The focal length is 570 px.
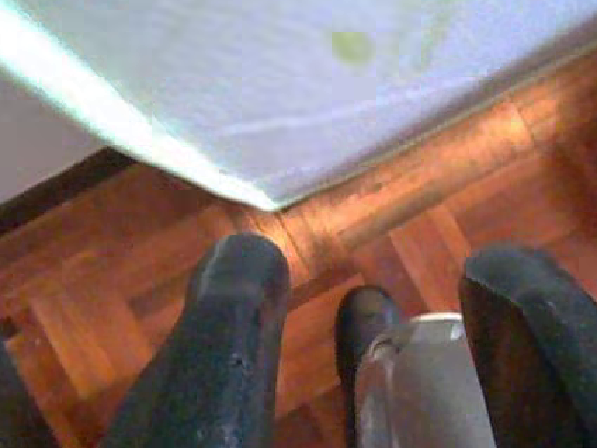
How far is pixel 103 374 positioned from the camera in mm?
692

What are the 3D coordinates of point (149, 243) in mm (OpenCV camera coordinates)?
(-174, 24, 683)

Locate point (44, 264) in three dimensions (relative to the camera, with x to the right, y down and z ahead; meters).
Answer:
(-0.306, 0.050, 0.703)

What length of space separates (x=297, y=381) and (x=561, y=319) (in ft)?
2.04

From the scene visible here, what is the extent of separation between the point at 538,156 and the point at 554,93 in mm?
76

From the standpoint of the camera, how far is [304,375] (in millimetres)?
665

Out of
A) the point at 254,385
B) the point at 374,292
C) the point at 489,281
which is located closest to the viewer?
the point at 254,385

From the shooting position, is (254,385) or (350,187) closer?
(254,385)

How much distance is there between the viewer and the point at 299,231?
0.67 metres

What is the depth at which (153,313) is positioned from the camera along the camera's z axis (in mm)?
682

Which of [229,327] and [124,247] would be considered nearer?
[229,327]

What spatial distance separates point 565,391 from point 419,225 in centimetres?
60.1

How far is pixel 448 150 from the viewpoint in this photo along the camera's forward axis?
652 mm

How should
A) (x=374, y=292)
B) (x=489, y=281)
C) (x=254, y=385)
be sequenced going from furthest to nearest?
(x=374, y=292) → (x=489, y=281) → (x=254, y=385)

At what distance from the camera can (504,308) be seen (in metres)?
0.08

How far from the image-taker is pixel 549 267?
8.2 cm

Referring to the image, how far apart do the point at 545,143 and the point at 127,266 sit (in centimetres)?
51.4

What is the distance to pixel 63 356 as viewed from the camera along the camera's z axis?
27.52 inches

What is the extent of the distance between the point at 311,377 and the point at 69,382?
0.29 metres

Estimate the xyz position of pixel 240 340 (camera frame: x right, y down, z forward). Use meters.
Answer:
(-0.007, 0.014, 0.068)

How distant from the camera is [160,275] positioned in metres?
0.68

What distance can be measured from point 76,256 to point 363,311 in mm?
351

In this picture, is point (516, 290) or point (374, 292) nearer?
point (516, 290)
